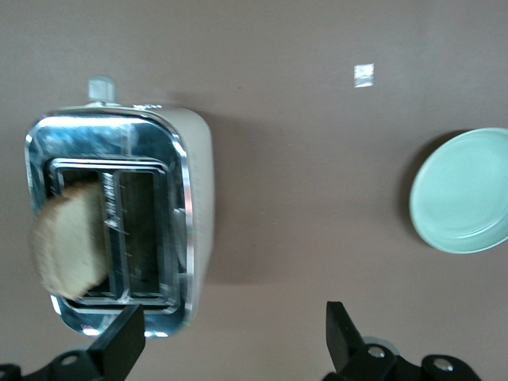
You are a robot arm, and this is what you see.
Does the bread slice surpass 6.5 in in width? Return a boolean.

false

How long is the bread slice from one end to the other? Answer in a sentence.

It's 4.1 in long.

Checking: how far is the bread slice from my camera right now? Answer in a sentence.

It's about 10.8 in away.

